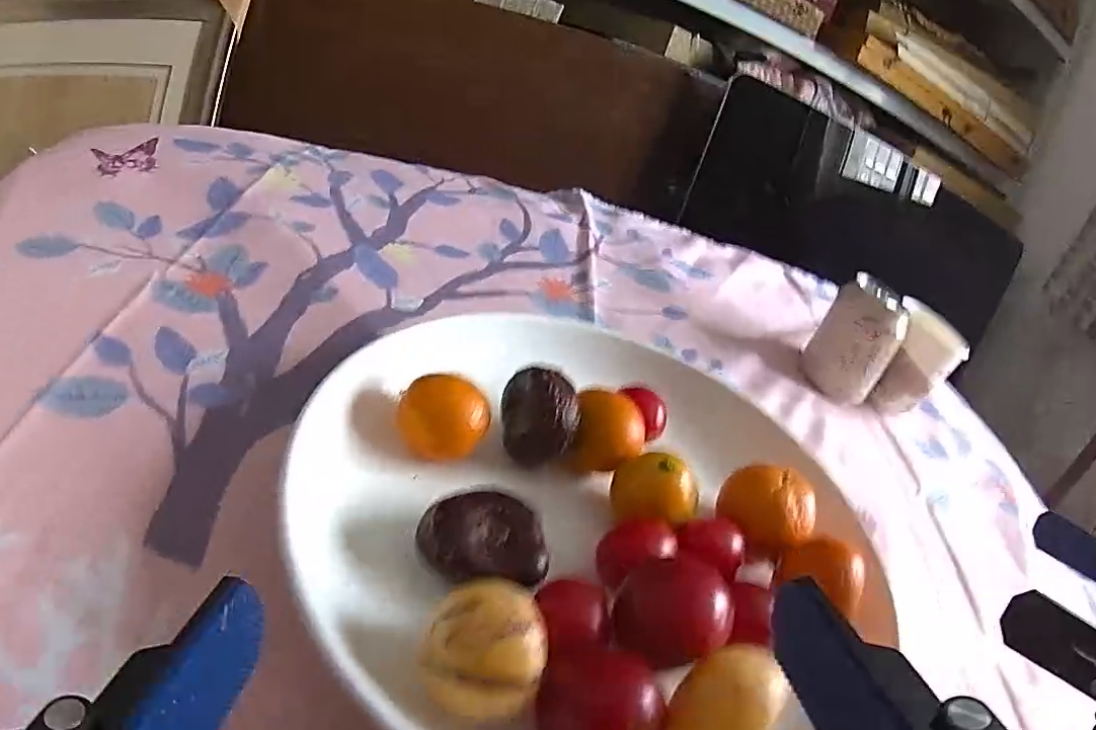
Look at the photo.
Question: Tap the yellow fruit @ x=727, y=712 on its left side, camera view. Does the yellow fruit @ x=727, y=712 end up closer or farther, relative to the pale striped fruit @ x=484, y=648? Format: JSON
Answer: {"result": "farther"}

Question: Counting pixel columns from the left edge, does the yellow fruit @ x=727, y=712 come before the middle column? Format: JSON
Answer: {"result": "no"}

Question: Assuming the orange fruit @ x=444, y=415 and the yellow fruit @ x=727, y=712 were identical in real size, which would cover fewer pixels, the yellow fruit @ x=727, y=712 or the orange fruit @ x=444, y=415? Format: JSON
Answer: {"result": "the orange fruit"}

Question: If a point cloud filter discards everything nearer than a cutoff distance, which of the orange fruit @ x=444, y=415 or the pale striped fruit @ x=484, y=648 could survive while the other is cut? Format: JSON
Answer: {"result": "the orange fruit"}

